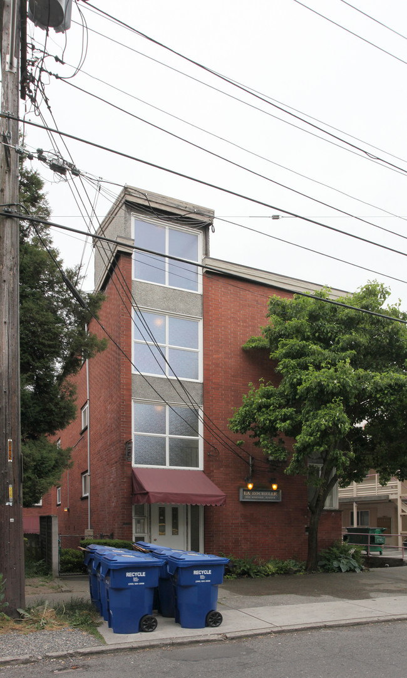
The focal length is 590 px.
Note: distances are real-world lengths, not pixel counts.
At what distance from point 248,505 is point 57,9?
41.6 ft

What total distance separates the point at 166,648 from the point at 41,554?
28.6ft

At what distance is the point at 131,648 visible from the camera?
7.86 metres

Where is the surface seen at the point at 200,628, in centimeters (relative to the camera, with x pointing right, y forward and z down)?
(-5, 898, 437)

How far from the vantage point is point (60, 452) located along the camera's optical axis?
13.2 m

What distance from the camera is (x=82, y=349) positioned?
1363 centimetres

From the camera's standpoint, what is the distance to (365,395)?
550 inches

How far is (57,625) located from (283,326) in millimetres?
9234

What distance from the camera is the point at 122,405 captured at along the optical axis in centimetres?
1568

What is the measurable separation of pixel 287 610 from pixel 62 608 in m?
3.90

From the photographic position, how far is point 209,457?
16359 mm

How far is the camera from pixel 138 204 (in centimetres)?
1673

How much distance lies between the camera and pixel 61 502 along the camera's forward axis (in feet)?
84.1

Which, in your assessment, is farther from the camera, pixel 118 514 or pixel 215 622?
pixel 118 514

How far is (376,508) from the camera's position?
3325 centimetres

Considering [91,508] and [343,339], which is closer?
[343,339]

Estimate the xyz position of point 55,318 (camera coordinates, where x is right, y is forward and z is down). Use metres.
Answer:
(-3.32, 13.30, -0.47)

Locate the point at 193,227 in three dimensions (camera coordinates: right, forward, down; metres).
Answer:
(-0.31, 17.69, -3.33)

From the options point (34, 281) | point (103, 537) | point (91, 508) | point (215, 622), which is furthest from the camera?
point (91, 508)

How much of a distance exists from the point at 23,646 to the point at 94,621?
1583mm

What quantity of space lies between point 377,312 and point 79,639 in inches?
414

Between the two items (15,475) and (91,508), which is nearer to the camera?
(15,475)

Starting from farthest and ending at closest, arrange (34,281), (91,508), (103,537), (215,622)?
(91,508), (103,537), (34,281), (215,622)
